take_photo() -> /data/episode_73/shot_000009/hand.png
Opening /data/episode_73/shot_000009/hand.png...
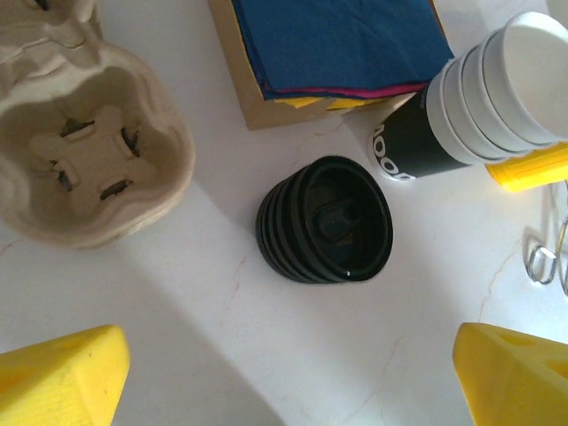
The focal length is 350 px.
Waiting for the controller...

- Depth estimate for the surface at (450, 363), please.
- Approx. 34.5 centimeters
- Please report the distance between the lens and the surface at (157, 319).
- Approx. 25.6 centimeters
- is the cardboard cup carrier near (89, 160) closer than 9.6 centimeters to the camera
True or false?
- False
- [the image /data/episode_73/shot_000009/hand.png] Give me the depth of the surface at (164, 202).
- Approx. 19.7 centimeters
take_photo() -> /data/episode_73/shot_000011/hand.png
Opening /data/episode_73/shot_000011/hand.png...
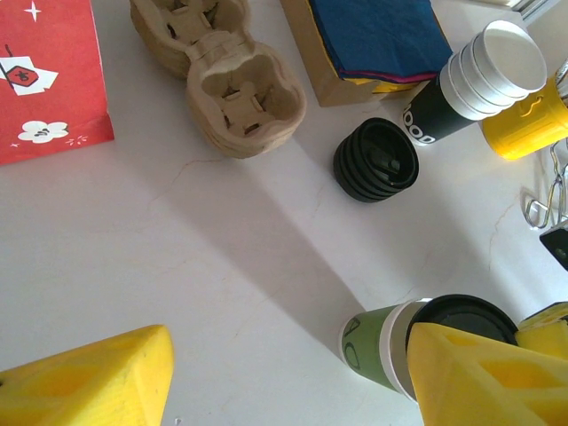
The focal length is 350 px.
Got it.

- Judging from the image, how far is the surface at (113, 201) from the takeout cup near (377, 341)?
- Approx. 27.8 centimeters
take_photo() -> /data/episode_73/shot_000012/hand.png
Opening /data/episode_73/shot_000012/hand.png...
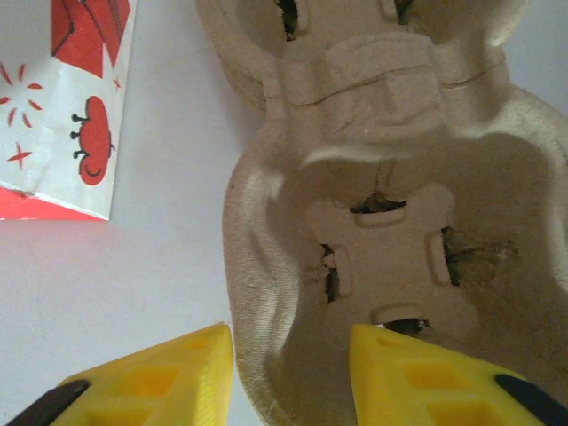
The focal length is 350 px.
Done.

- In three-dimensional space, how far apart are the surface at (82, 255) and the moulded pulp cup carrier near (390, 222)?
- Approx. 14.7 centimeters
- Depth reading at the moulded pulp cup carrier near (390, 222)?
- Approx. 13.4 centimeters
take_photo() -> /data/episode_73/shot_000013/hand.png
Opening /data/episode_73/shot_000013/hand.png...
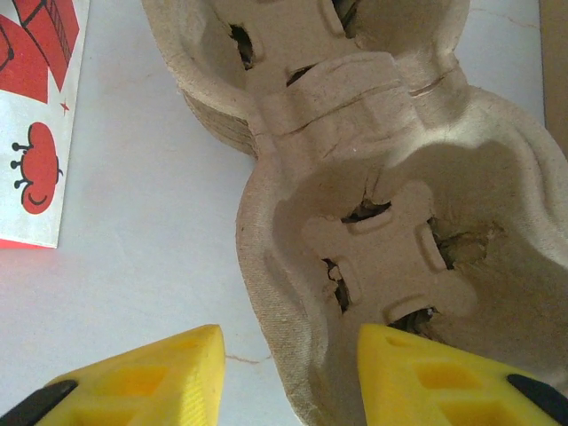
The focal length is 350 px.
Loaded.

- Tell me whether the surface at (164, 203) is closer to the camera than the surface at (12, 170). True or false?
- False
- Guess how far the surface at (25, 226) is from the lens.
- Approx. 14.3 centimeters
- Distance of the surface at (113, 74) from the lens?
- Approx. 18.9 centimeters
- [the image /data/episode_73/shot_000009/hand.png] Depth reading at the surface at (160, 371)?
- Approx. 25.0 centimeters
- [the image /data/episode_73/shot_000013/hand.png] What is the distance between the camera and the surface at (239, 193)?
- Approx. 18.1 centimeters
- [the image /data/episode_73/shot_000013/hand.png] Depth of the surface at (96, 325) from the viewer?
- Approx. 16.3 centimeters
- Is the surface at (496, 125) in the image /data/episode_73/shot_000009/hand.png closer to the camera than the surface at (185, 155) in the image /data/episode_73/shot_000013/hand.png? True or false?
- False
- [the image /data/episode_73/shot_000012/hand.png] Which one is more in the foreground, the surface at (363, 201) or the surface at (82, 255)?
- The surface at (363, 201)
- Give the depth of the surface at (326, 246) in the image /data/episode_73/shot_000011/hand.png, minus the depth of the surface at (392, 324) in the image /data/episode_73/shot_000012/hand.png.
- 27.8 centimeters
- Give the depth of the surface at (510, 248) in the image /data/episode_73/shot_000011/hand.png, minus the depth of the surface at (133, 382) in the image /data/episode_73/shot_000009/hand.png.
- 27.5 centimeters
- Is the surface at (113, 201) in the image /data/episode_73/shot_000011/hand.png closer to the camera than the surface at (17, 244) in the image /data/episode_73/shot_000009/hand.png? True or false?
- False
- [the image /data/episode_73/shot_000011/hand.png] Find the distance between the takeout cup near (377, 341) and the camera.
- Approx. 29.5 centimeters
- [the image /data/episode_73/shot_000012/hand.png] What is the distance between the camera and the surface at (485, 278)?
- Approx. 11.9 centimeters
